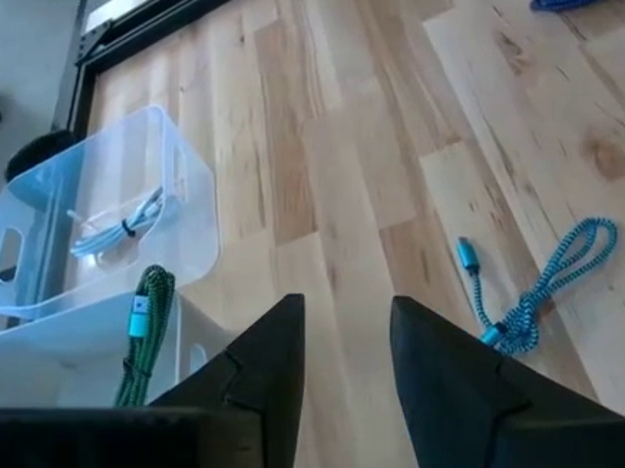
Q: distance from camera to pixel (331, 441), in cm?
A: I'd say 28.2 cm.
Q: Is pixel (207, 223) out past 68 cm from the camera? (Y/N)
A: N
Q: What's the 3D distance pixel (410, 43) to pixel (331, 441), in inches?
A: Just about 13.2 in.
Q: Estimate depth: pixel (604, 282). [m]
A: Around 0.261 m.
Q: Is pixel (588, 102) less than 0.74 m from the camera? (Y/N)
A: Y
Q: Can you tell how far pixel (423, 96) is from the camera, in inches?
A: It's roughly 15.0 in from the lens.
